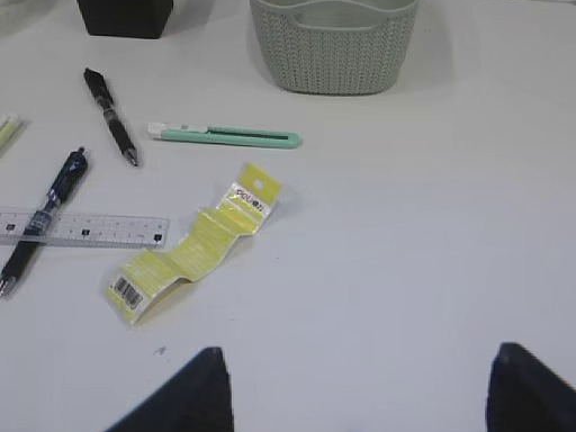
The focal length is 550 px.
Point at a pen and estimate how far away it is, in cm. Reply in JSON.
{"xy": [73, 170], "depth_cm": 44.4}
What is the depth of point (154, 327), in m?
0.37
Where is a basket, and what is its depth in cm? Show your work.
Position in the image: (323, 44)
Endpoints: (260, 45), (407, 45)
Size in pixels = 407 - 260 = 147 px
Physical size ≈ 13.2 cm
Distance from the camera = focal length * physical size / size in pixels = 550 * 13.2 / 147 = 49.4 cm
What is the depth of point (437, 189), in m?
0.47
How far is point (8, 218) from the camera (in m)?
0.42
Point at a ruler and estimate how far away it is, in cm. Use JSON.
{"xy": [73, 230], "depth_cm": 41.1}
